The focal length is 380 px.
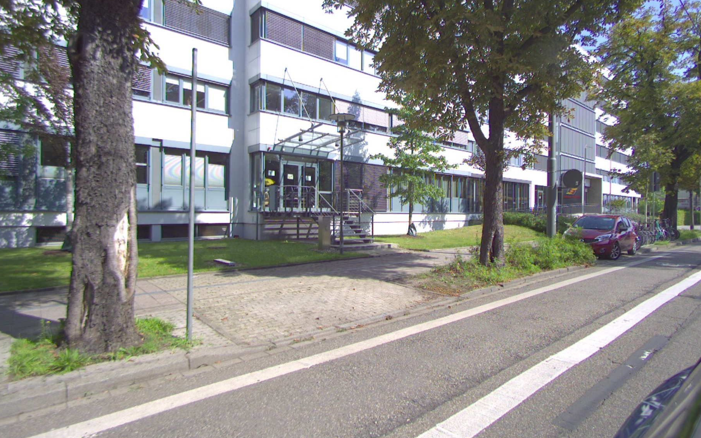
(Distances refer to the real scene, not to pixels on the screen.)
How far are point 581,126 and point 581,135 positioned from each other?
96 cm

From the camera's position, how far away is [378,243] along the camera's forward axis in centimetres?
1476

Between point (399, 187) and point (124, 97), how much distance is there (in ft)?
52.2

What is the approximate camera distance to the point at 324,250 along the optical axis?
12.8 meters

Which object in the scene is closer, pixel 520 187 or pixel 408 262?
pixel 408 262

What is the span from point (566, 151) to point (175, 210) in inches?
1615

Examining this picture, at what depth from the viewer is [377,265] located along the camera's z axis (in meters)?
10.4

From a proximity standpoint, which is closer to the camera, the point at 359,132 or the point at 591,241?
the point at 591,241

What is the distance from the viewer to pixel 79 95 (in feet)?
12.6

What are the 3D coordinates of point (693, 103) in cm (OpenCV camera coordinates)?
(1773, -576, 2001)

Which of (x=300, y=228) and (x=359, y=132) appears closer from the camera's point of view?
(x=300, y=228)

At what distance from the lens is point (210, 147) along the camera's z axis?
16.9m

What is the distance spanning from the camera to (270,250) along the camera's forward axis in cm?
1273

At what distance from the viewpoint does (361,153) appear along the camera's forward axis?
67.5 ft

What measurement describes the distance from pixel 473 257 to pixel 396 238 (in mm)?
7164

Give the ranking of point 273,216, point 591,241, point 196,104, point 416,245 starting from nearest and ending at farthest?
point 196,104 → point 591,241 → point 416,245 → point 273,216

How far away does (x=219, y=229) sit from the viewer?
2062 centimetres

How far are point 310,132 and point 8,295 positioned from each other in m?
13.6

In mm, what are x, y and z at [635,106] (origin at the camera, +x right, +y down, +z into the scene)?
(17969, -6847, 24415)

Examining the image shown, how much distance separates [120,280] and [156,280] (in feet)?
2.30

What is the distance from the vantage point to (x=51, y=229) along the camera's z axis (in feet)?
88.6

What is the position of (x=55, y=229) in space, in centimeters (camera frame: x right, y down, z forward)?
(-2102, 72, 2715)

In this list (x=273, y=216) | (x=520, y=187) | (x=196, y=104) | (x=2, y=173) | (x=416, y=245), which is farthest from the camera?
(x=520, y=187)
